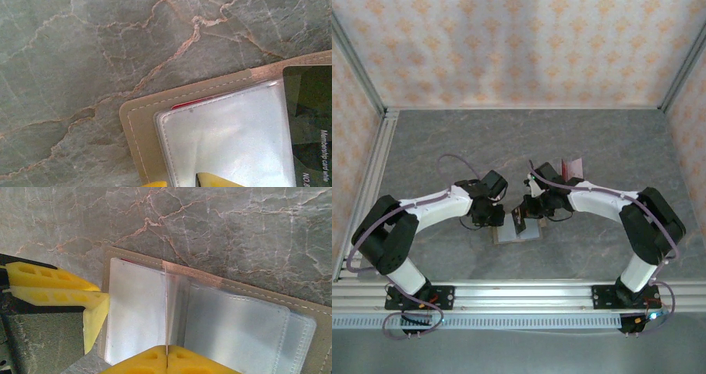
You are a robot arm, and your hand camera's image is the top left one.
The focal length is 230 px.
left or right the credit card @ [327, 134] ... right
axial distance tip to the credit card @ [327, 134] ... 0.9 centimeters
